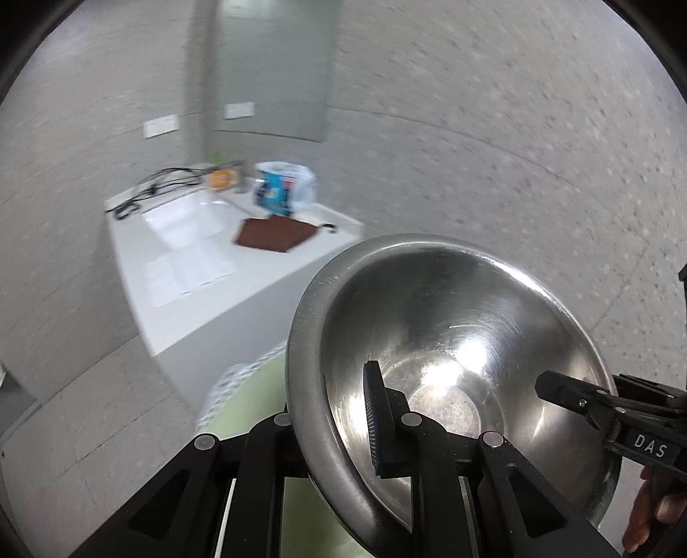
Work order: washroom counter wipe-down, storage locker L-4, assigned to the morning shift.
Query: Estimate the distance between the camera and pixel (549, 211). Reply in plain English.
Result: Pixel (549, 211) sits 31.2 cm from the camera.
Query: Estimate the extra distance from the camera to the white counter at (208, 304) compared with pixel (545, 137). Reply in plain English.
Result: The distance from the camera to the white counter at (208, 304) minus the distance to pixel (545, 137) comes out to 21.0 cm.
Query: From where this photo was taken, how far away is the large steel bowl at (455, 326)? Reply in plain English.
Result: The z-distance from the camera to the large steel bowl at (455, 326) is 17.8 cm.
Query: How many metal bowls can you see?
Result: There is one metal bowl.
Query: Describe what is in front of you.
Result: A shiny metal bowl is close to my black gripper, with something pale green behind it. Further back, a white counter with a sink holds dark cables, a brown cloth and a blue and white plastic bag. The walls around it are grey, and a mirror hangs above the counter.
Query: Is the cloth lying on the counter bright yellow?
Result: No, it's brown.
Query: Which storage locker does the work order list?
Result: The work order lists storage locker L-4.
